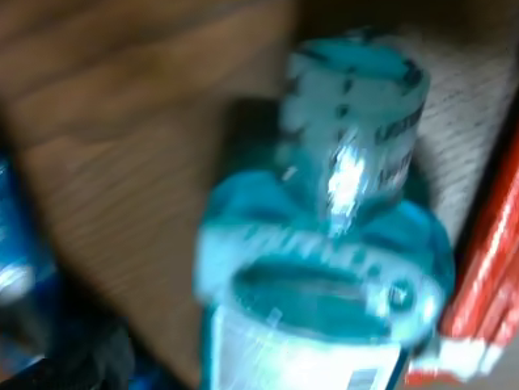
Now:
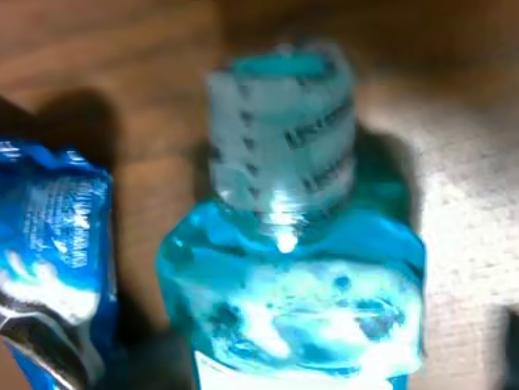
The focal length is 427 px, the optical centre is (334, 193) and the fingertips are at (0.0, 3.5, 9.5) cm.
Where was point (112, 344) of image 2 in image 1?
[59, 314]
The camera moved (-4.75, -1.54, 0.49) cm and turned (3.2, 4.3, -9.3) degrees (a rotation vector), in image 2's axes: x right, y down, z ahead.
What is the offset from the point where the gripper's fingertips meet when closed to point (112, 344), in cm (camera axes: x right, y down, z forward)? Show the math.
Same point in image 1: (59, 314)
Lens distortion: small
Without the rotation = (59, 314) rotated by (-3.2, -4.3, 9.3) degrees = (-13, 295)
Shift in x = -13 − 112 = -125 px
Pixels from centre = -13 − 334 = -347 px
Depth = (focal length × move right − pixels from centre × move ahead) / shift = (427 × (-4.75) − (-347) × 0.49) / (-125) = (-2028.25 − (-170.03)) / (-125) = -1858.22 / (-125) = 14.9 cm
Right of the camera = (x − centre x) × depth / focal length = (112 − 334) × 14.9 / 427 = -7.7 cm
Down from the camera = (y − centre y) × depth / focal length = (344 − 193) × 14.9 / 427 = 5.3 cm
Offset = (right, down, depth) − fingertips = (-7.7, 5.3, 14.9) − (0.0, 3.5, 9.5) = (-7.7, 1.8, 5.4) cm
Would the fingertips close on that exact spot? no
